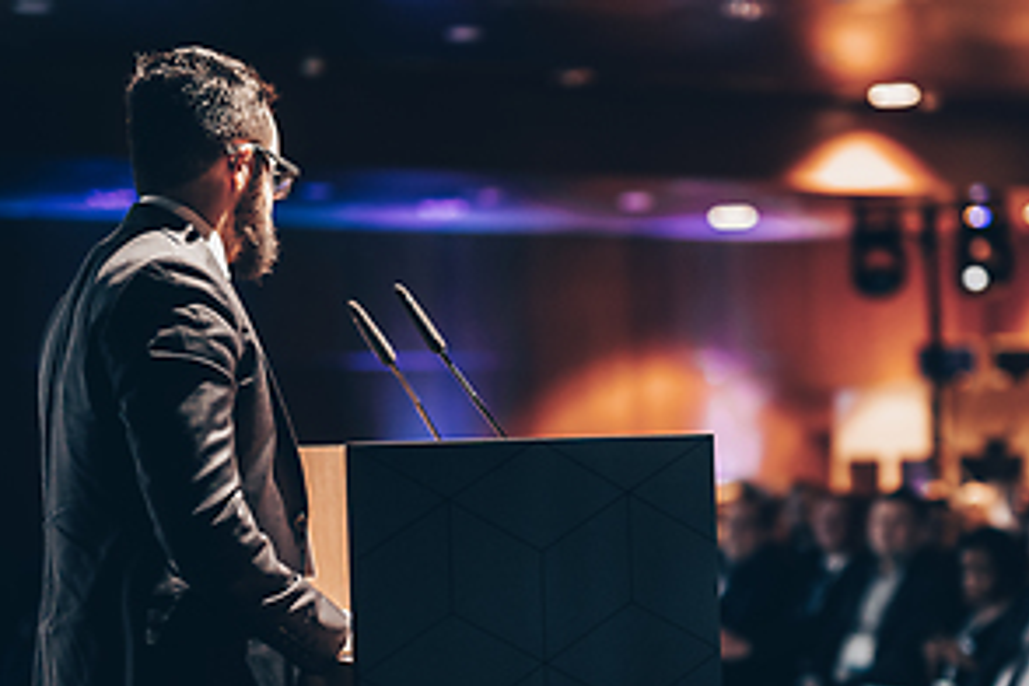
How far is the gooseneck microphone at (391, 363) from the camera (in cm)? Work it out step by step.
Opposite edges: (347, 300), (441, 438)
Real size across the view ≈ 20.1 cm
Size in the image = √((441 − 347)² + (438 − 300)²) = 167 px
Focal length ≈ 1490 px
Depth = focal length × real size / size in the image = 1490 × 20.1 / 167 = 179.3 cm
